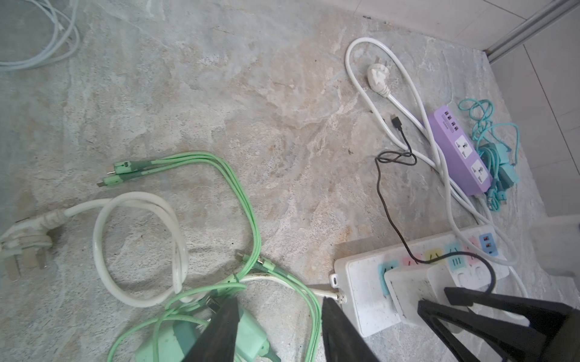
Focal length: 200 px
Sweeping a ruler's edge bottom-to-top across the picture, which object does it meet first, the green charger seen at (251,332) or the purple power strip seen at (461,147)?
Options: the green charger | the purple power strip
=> the green charger
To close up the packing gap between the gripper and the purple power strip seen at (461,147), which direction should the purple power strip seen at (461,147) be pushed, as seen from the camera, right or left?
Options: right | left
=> left
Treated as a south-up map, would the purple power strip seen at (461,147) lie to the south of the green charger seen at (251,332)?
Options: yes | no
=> yes
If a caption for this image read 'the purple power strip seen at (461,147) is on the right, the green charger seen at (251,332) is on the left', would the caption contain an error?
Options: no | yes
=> no
